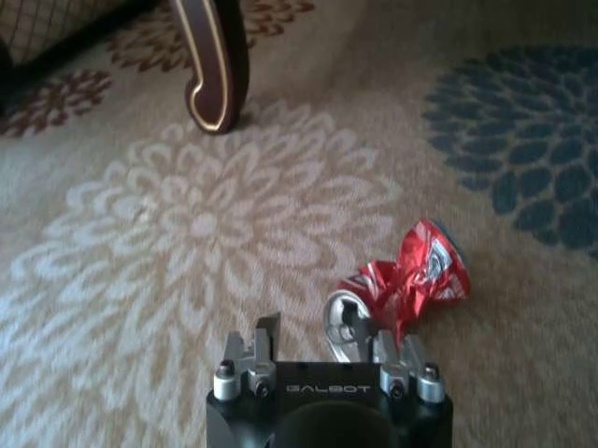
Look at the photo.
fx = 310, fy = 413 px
the surface at (468, 245) z-depth:
28.8 centimetres.
the red can located at (404, 289) depth value:
21.6 centimetres.
the surface at (119, 286) depth value:
31.1 centimetres.
viewer distance to the surface at (406, 216):
31.9 centimetres.
the surface at (37, 382) distance to camera:
26.1 centimetres.
the surface at (53, 215) vs the surface at (566, 207) farther:
The surface at (53, 215).
the surface at (18, 204) distance from viewpoint:
41.3 centimetres.
